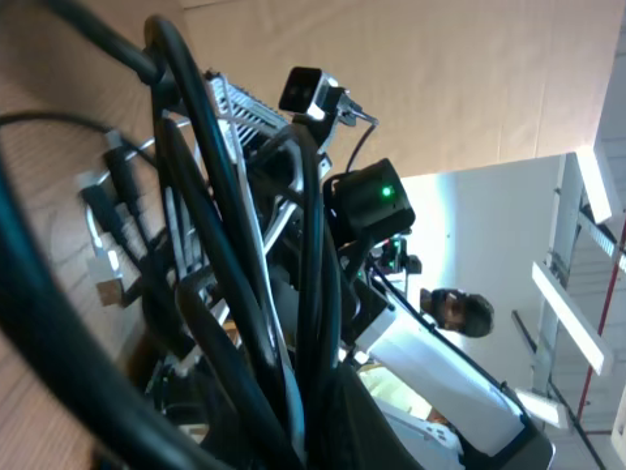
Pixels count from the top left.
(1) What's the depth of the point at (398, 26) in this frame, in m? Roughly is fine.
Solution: 0.77 metres.
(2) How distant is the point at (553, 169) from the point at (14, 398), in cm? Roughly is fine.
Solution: 394 centimetres.
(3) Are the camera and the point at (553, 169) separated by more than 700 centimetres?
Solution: No.
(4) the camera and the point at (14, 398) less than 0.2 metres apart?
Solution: No.
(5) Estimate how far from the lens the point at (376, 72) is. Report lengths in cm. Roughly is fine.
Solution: 81 centimetres.
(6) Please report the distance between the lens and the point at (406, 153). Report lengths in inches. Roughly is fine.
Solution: 36 inches.
